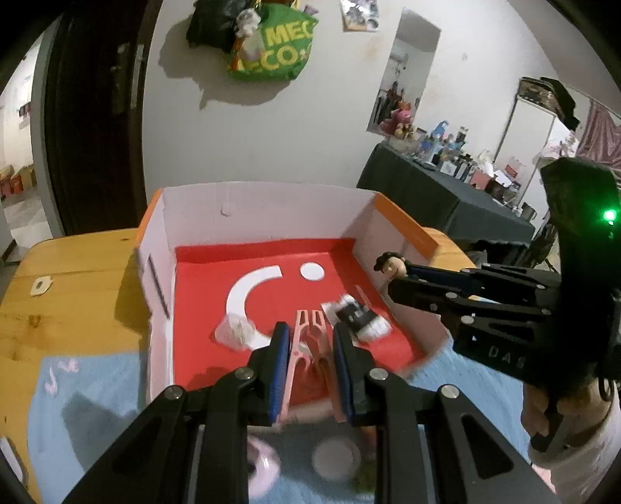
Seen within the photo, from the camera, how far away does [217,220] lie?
0.262 metres

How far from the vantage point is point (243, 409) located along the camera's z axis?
63 millimetres

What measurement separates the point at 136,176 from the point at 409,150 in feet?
4.225

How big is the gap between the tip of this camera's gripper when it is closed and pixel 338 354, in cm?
4.1

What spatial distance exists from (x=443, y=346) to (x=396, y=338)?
6.1 cm

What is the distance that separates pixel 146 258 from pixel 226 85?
1.036 m

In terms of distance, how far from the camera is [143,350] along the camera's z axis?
0.610 ft

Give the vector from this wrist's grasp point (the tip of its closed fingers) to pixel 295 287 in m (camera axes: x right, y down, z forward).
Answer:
(-0.019, -0.011, 0.164)

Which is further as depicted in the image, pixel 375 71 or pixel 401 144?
pixel 401 144

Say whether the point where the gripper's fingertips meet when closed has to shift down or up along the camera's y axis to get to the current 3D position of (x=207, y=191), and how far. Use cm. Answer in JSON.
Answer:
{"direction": "up", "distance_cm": 11.9}

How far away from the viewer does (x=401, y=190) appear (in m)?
1.056

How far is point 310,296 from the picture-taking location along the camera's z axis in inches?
11.36

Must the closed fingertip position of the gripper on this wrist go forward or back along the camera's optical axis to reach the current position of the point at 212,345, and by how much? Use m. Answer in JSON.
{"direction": "forward", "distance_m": 0.080}

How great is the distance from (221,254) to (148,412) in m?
0.255

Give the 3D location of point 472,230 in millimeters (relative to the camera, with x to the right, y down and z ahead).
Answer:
(732, -175, 895)

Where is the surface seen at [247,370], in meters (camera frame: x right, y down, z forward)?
(-0.022, 0.036, 0.077)

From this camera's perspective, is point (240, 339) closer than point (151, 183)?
Yes

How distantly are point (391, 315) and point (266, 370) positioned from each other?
0.793 ft

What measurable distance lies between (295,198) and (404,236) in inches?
5.47

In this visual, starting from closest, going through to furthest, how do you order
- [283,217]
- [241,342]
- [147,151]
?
1. [241,342]
2. [283,217]
3. [147,151]

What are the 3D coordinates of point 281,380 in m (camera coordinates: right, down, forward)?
(-0.011, 0.041, 0.080)

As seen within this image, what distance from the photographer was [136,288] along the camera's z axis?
0.240 meters

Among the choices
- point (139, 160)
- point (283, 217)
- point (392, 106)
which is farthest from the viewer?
point (392, 106)

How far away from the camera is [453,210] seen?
0.782 meters

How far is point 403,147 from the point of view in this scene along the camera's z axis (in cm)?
111.9

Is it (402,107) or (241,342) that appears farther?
(402,107)

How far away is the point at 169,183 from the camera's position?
1001 mm
